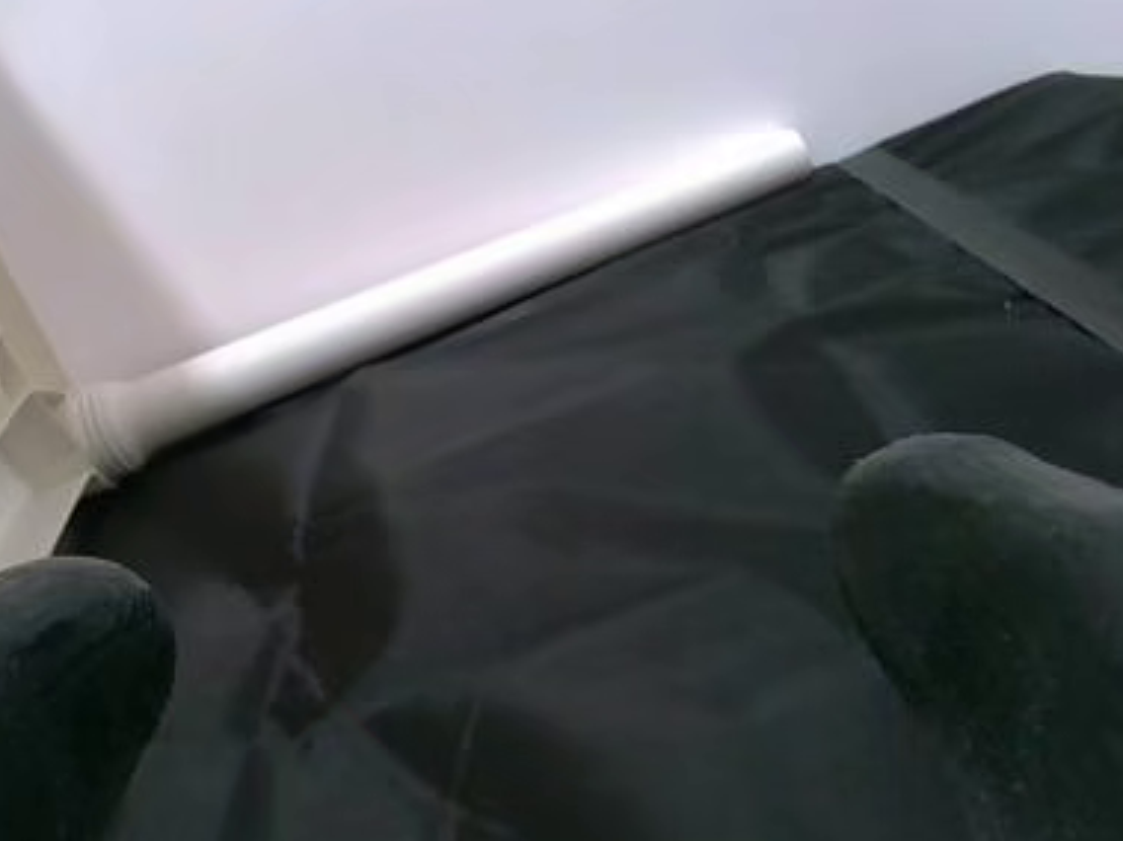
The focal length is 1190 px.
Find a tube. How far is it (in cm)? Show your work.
Position in the image: (128, 421)
Endpoints: (85, 443), (792, 130)
Apparent size = √((792 - 85)² + (443 - 130)²) = 773 px
True size ≈ 37.7 cm
Depth = focal length · true size / apparent size = 1190 · 37.7 / 773 = 58.0 cm
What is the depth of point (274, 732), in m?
0.309
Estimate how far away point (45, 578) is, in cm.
8.9
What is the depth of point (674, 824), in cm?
22.7
